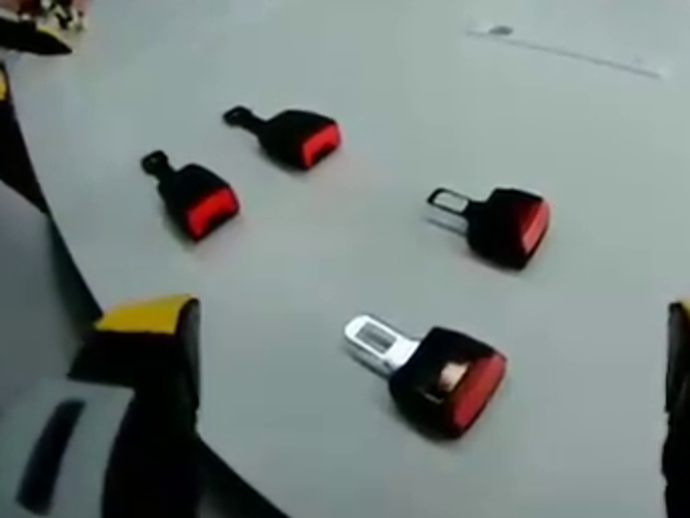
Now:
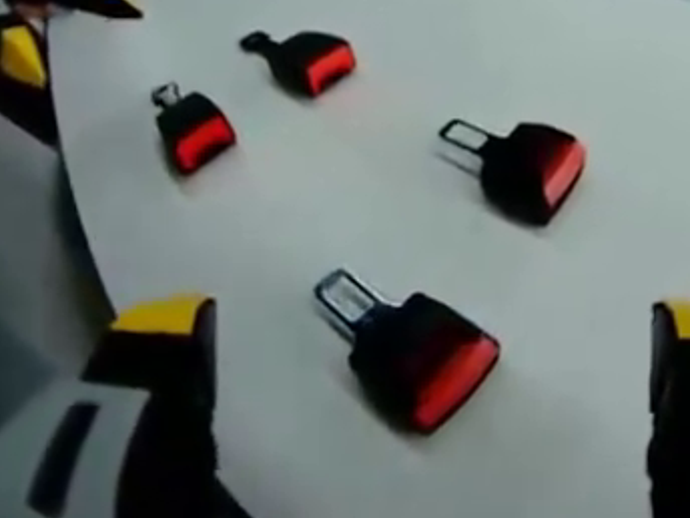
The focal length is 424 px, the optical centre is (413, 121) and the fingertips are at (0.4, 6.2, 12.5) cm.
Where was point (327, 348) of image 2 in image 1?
[362, 381]
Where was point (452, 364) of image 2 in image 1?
[475, 377]
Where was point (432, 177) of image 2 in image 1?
[422, 238]
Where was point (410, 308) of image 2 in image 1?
[431, 340]
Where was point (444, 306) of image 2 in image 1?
[460, 334]
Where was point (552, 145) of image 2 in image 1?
[524, 205]
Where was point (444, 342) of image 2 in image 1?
[464, 363]
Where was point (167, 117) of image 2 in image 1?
[168, 187]
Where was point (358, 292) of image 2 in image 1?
[381, 332]
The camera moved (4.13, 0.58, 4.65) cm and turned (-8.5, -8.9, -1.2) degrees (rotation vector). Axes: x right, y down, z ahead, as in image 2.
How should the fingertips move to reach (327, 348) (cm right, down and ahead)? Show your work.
In image 1: (362, 381)
Lens distortion: large, but it has little effect on this depth
Corrected for the turn = (362, 381) rotated by (8.5, 8.9, 1.2) degrees = (425, 299)
Parallax in x = 425 − 327 = 98 px
Pixels from centre = 425 − 413 = 12 px
Depth = (focal length × move right − pixels from centre × move ahead) / parallax = (424 × 4.13 − 12 × 4.65) / 98 = (1751.12 − 55.8) / 98 = 1695.32 / 98 = 17.3 cm
Right of the camera ≈ -3.9 cm
Down from the camera ≈ 10.6 cm
Offset = (right, down, depth) − fingertips = (-3.9, 10.6, 17.3) − (0.4, 6.2, 12.5) = (-4.3, 4.4, 4.8) cm
Between the fingers? no
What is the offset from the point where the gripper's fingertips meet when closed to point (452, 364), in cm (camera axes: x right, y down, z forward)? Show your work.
In image 1: (475, 377)
Lens distortion: large, but it has little effect on this depth
Corrected for the turn = (475, 377) rotated by (8.5, 8.9, 1.2) degrees = (533, 306)
Parallax in x = 533 − 452 = 81 px
Pixels from centre = 533 − 413 = 120 px
Depth = (focal length × move right − pixels from centre × move ahead) / parallax = (424 × 4.13 − 120 × 4.65) / 81 = (1751.12 − 558) / 81 = 1193.12 / 81 = 14.7 cm
Right of the camera ≈ 1.5 cm
Down from the camera ≈ 9.6 cm
Offset = (right, down, depth) − fingertips = (1.5, 9.6, 14.7) − (0.4, 6.2, 12.5) = (1.1, 3.4, 2.2) cm
Between the fingers? no
